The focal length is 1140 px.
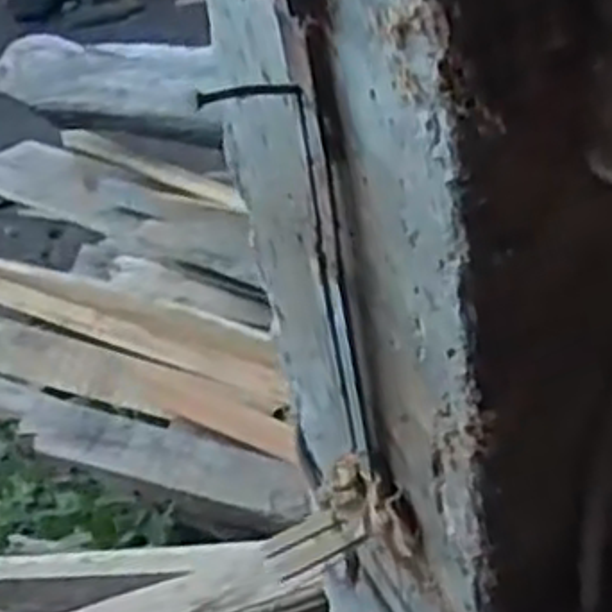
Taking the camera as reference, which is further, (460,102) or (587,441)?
(587,441)

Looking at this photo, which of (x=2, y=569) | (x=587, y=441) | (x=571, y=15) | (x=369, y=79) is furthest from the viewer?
(x=2, y=569)

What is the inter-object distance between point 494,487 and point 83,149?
1.373m

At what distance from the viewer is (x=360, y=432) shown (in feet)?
1.633

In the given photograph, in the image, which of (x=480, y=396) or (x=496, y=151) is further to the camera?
(x=480, y=396)

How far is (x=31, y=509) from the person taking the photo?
1.536 m

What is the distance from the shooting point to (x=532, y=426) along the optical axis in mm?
420

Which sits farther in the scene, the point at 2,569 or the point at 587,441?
the point at 2,569

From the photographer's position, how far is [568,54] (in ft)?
1.115

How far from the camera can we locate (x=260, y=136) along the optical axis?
472 millimetres

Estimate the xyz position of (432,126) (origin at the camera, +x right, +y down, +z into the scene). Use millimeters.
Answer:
(39, -55, 356)

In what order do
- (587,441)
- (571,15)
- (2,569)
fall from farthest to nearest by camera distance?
(2,569)
(587,441)
(571,15)

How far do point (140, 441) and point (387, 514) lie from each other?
0.680 m

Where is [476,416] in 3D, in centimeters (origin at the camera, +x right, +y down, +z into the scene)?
(6.1, 4.0, 40.7)

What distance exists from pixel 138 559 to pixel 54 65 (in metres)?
0.870

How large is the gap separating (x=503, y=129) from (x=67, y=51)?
4.471 ft

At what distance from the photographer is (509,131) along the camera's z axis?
1.142 ft

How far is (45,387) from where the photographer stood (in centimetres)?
135.3

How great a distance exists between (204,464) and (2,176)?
718 mm

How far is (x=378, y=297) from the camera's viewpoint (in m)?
0.437

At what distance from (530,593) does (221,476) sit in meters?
0.639

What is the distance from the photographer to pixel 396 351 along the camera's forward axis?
0.441 m

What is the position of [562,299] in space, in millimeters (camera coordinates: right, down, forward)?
(90, -2, 402)
